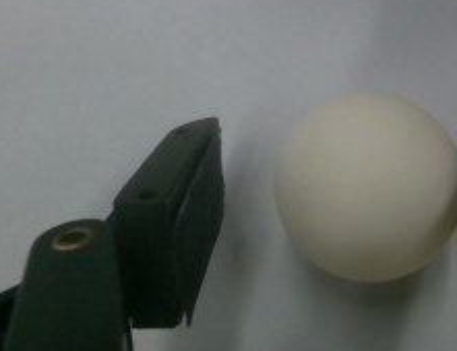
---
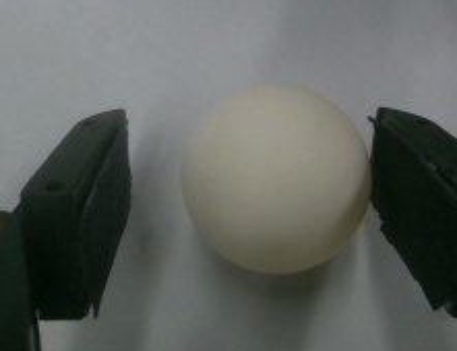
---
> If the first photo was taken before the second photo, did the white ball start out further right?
yes
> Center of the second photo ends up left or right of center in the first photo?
right
